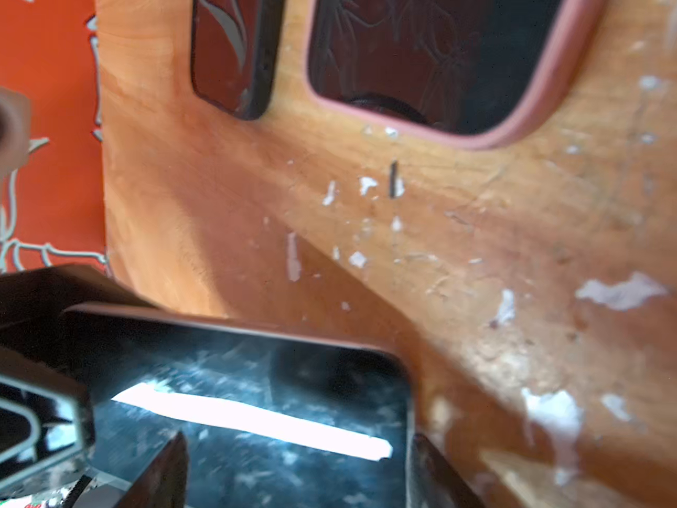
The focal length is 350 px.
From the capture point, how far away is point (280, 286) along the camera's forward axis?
0.508ft

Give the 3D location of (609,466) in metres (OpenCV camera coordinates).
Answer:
(0.051, 0.038, 0.074)

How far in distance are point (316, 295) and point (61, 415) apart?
0.085 metres

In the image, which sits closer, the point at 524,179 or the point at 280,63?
the point at 524,179

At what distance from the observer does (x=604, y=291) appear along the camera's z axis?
0.235ft

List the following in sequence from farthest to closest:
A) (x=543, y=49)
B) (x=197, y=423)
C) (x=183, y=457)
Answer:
(x=197, y=423) > (x=183, y=457) > (x=543, y=49)

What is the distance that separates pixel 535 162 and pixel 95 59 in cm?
60.2

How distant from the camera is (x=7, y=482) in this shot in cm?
8.4

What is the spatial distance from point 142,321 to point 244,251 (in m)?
0.066

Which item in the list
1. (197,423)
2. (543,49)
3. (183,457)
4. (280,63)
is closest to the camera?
(543,49)

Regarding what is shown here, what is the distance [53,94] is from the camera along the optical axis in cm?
45.1

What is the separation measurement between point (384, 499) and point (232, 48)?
16.4cm

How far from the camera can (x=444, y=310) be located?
0.316ft

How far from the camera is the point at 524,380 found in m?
0.084

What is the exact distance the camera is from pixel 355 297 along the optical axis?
0.121 meters

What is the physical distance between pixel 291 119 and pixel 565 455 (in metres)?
0.124

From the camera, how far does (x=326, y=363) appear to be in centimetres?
10.2

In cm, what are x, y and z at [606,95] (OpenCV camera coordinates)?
(4.7, -2.6, 6.8)

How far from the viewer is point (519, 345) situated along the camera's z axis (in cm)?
8.4

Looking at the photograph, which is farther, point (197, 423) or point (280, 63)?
point (280, 63)

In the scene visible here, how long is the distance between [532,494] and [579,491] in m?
0.010

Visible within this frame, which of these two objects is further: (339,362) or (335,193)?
(335,193)

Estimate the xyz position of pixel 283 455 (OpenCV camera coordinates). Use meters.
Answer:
(-0.018, 0.059, 0.108)
